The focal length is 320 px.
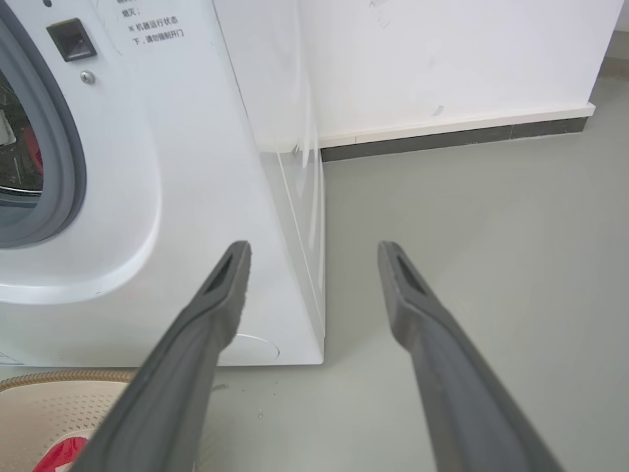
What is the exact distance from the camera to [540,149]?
796mm

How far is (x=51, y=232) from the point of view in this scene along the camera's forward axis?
0.314m

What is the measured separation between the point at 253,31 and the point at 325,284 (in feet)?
1.513

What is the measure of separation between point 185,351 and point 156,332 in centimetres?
41.0

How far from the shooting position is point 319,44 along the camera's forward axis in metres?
0.706

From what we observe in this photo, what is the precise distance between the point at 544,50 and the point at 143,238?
87.4 centimetres

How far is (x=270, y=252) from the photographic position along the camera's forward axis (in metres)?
0.302

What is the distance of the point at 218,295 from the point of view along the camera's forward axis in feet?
0.283

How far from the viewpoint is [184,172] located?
0.237 m

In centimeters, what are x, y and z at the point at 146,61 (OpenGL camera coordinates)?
(-9.8, 10.2, -18.2)

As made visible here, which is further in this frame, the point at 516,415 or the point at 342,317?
the point at 342,317

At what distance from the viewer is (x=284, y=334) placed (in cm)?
42.1

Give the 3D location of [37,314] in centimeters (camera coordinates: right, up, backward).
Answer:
(-35.8, -10.1, -39.8)

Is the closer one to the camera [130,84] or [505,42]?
[130,84]

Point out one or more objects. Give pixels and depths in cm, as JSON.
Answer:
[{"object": "dark skirting strip", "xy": [455, 137], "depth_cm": 84.2}]

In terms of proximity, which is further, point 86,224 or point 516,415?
point 86,224

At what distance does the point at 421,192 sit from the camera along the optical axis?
2.502 ft

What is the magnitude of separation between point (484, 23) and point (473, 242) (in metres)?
0.461
